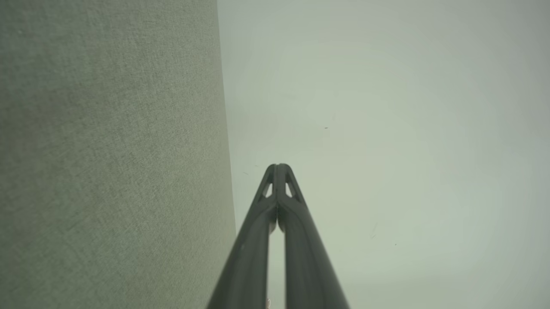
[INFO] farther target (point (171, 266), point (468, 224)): Point (468, 224).
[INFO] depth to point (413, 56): 47 cm.
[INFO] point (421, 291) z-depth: 80 cm.
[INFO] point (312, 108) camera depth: 56 cm.
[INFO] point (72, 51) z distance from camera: 9 cm.
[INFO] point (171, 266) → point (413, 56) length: 60 cm.
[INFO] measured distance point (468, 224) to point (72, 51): 95 cm.
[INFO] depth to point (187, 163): 20 cm.
